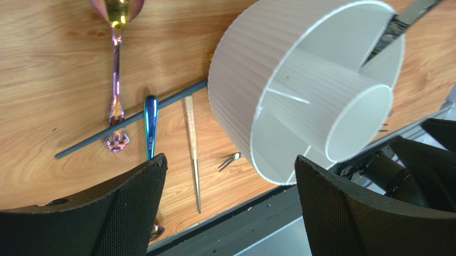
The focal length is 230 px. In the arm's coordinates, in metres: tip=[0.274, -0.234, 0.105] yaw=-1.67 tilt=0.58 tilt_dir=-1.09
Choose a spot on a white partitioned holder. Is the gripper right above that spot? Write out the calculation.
White partitioned holder: pixel (280, 81)
Where the gripper would land: (183, 102)
Gap right in the picture ≈ 0.057 m
Gap up in the picture ≈ 0.034 m
Picture right, in the arm's axes = (cos(yaw), sin(yaw)) = (cos(-1.67), sin(-1.67)) = (-0.099, -0.995)
Picture up, in the arm's axes = (-sin(yaw), cos(yaw)) = (0.995, -0.099)
Move = gap right · picture right + gap up · picture up = 0.057 · (-0.099, -0.995) + 0.034 · (0.995, -0.099) = (0.028, -0.060) m
Goal = tip + move = (0.274, -0.234) + (0.028, -0.060) = (0.302, -0.294) m
Length of the move = √(0.028² + (-0.060)²) = 0.066 m
Lined up (within 0.02 m)? 0.066 ≥ 0.02, so no
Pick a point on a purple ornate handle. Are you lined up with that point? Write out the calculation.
Purple ornate handle: pixel (116, 141)
Where the gripper would land: (183, 102)
Gap right in the picture ≈ -0.065 m
Gap up in the picture ≈ -0.025 m
Picture right, in the arm's axes = (cos(yaw), sin(yaw)) = (cos(-1.67), sin(-1.67)) = (-0.099, -0.995)
Picture up, in the arm's axes = (-sin(yaw), cos(yaw)) = (0.995, -0.099)
Move = gap right · picture right + gap up · picture up = -0.065 · (-0.099, -0.995) + (-0.025) · (0.995, -0.099) = (-0.018, 0.067) m
Goal = tip + move = (0.274, -0.234) + (-0.018, 0.067) = (0.256, -0.167) m
Length of the move = √((-0.018)² + 0.067²) = 0.069 m
Lined up (within 0.02 m)? 0.069 ≥ 0.02, so no
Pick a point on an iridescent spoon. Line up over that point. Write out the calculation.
Iridescent spoon: pixel (119, 11)
Where the gripper would land: (183, 102)
Gap right in the picture ≈ -0.039 m
Gap up in the picture ≈ 0.081 m
Picture right, in the arm's axes = (cos(yaw), sin(yaw)) = (cos(-1.67), sin(-1.67)) = (-0.099, -0.995)
Picture up, in the arm's axes = (-sin(yaw), cos(yaw)) = (0.995, -0.099)
Move = gap right · picture right + gap up · picture up = -0.039 · (-0.099, -0.995) + 0.081 · (0.995, -0.099) = (0.084, 0.031) m
Goal = tip + move = (0.274, -0.234) + (0.084, 0.031) = (0.358, -0.203) m
Length of the move = √(0.084² + 0.031²) = 0.090 m
Already lined up (within 0.02 m)? 0.090 ≥ 0.02, so no
